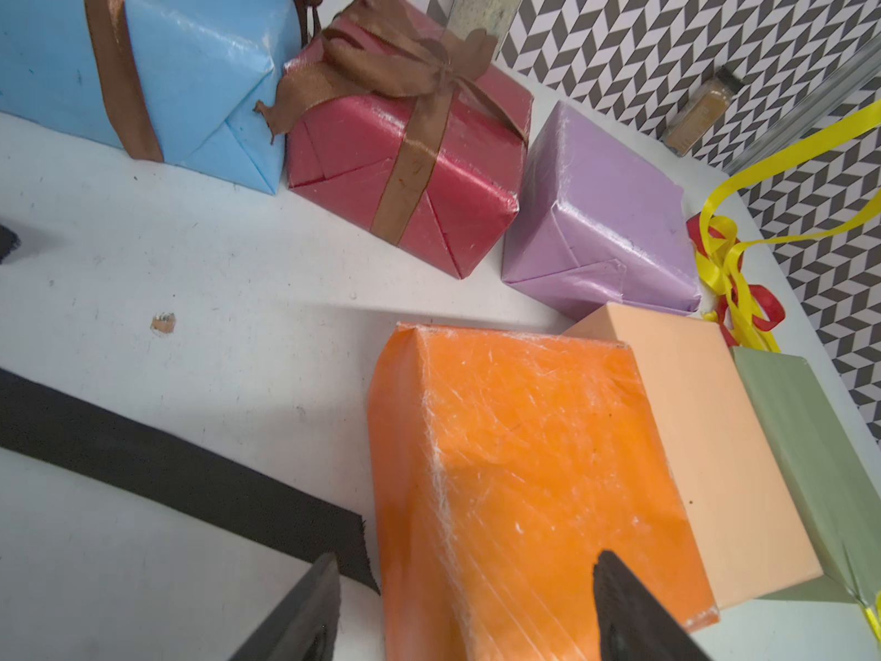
Horizontally, the light blue box at x=212, y=49 is offset from the gripper to the left.
Only counting the approach direction, the light blue box at x=212, y=49 is forward of the fingertip plane by 6 in.
Depth-wise, along the approach, the brown ribbon at x=433, y=67 lies in front of the fingers by 8 in.
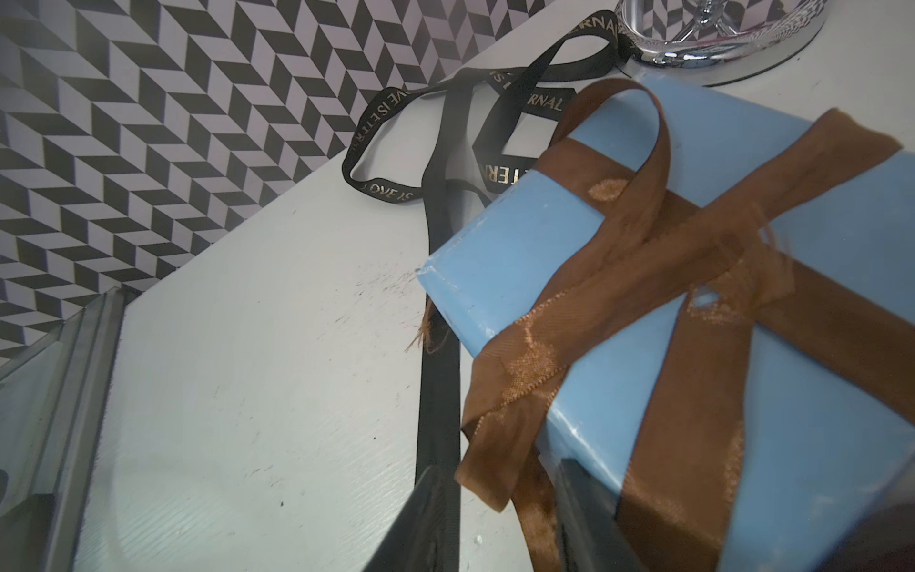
Horizontally, the light blue box at x=830, y=447 is offset from the gripper to the right.
